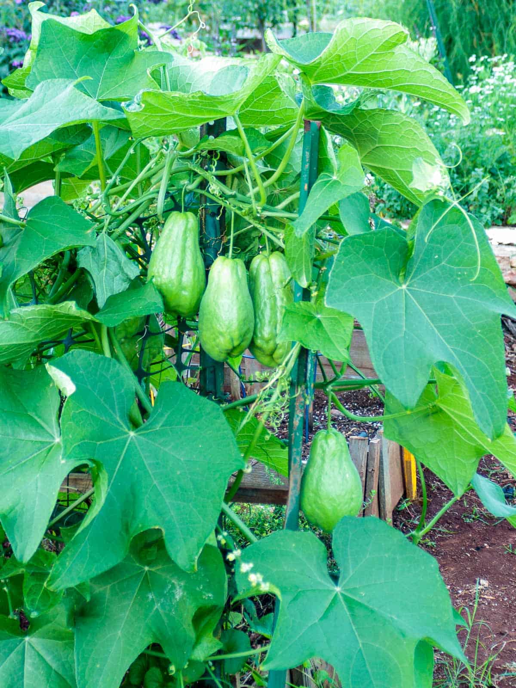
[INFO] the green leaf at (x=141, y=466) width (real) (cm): 23.2
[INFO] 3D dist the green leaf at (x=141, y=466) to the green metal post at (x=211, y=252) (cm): 31.4
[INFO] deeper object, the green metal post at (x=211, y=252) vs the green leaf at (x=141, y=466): green metal post
